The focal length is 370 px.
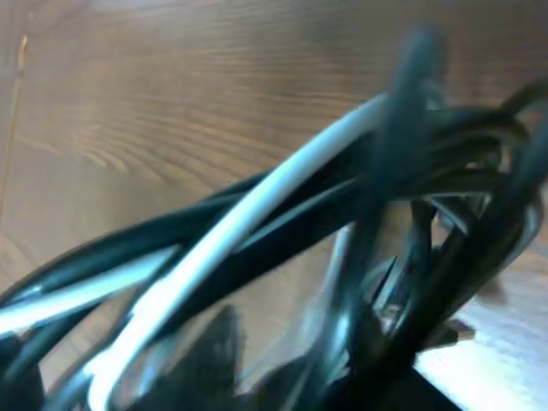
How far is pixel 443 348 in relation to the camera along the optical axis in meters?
0.203

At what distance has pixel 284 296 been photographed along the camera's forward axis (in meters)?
0.278

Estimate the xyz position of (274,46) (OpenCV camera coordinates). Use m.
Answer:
(0.001, -0.132, 0.306)

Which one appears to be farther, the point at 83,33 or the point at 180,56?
the point at 83,33

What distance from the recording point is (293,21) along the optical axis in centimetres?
29.4

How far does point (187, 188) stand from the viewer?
36.7cm

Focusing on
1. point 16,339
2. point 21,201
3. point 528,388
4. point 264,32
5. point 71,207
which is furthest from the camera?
point 21,201

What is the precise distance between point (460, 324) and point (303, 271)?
0.109 metres

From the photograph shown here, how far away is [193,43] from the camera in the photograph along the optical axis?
0.381 m

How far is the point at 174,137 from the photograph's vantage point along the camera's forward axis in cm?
39.0

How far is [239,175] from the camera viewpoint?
32.1cm

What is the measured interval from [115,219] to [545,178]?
431mm

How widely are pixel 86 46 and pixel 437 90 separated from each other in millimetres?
542

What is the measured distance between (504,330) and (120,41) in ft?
1.714

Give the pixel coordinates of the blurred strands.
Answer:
(297, 184)

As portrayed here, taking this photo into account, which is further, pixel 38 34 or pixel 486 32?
pixel 38 34

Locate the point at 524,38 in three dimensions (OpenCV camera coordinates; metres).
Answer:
(0.131, -0.088, 0.189)

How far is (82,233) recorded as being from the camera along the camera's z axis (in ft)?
1.686
